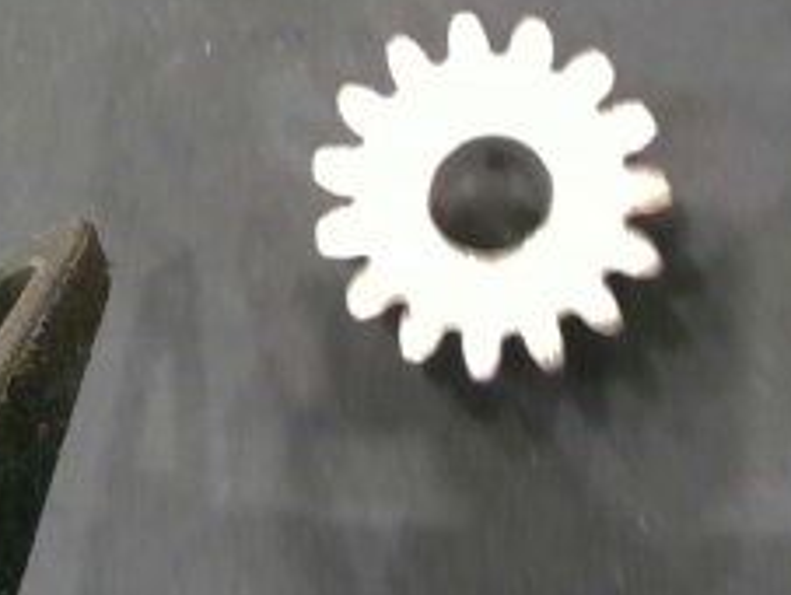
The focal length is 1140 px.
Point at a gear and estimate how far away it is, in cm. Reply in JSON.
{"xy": [491, 288], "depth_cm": 13.6}
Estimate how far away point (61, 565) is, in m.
0.16
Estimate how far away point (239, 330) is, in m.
0.16
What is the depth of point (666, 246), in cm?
16.0
